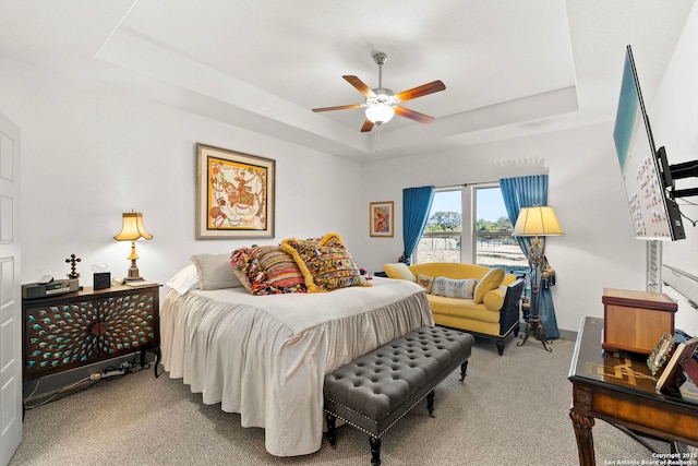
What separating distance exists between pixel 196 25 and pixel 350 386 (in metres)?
2.76

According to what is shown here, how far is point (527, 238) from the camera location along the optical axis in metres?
4.24

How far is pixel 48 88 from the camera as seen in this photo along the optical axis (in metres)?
2.69

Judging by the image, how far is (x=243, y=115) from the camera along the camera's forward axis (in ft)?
11.9

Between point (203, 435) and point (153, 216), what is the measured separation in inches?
86.8

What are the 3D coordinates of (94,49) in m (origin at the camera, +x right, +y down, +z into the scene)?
(-1.85, -1.33, 2.39)

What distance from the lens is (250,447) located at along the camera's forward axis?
1.93m

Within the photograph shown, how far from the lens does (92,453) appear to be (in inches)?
74.3

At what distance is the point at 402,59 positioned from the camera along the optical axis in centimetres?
297

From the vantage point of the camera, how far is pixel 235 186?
13.0 ft

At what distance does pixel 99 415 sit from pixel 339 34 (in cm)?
328

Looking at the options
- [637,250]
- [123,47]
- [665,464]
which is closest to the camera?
[665,464]

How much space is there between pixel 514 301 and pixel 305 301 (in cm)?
274

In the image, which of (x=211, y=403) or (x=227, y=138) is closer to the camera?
(x=211, y=403)

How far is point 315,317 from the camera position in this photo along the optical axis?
2018mm

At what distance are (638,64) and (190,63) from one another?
360 centimetres

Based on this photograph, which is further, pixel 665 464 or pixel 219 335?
pixel 219 335

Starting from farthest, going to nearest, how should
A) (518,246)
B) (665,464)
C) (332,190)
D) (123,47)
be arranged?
(332,190) → (518,246) → (123,47) → (665,464)

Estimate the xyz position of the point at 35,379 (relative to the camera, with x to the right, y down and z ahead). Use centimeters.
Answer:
(-223, 104, 234)

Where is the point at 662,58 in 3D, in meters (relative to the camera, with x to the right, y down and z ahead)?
(2.12, -1.18, 2.22)

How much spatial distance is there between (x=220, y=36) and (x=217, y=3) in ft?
1.30

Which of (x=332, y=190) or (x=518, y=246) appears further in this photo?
(x=332, y=190)

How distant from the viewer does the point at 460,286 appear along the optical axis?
13.4 feet
